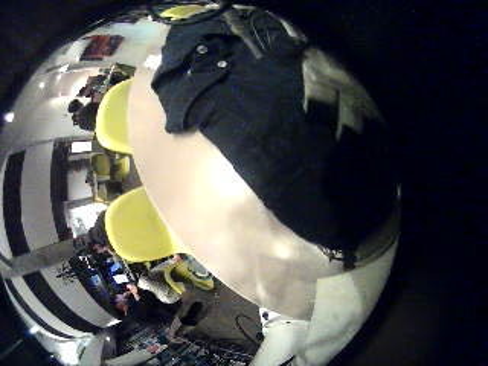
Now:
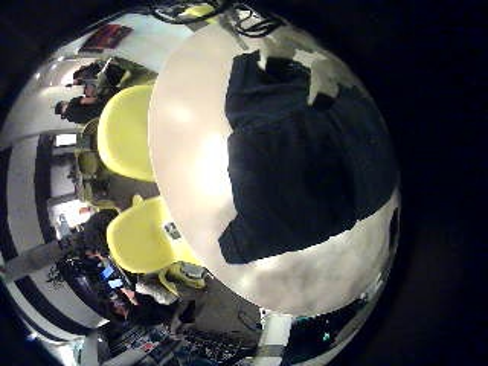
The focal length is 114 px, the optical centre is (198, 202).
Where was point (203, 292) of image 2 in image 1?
[210, 293]
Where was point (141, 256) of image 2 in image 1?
[138, 243]
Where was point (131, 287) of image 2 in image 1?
[135, 283]
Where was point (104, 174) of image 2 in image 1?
[118, 176]
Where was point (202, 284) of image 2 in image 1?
[210, 285]
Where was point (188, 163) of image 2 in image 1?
[149, 107]
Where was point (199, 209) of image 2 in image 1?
[155, 143]
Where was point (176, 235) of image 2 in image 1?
hidden
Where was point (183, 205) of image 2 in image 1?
[145, 147]
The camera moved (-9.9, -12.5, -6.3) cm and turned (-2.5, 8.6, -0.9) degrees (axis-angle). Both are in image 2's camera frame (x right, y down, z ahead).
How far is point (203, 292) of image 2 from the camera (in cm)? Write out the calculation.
Same point in image 1: (210, 293)
Lens distortion: too large to triangulate
Depth by eye: about 140.2 cm
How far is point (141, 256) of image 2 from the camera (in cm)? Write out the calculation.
Same point in image 1: (138, 243)
Lens distortion: too large to triangulate
Depth by eye: about 64.0 cm
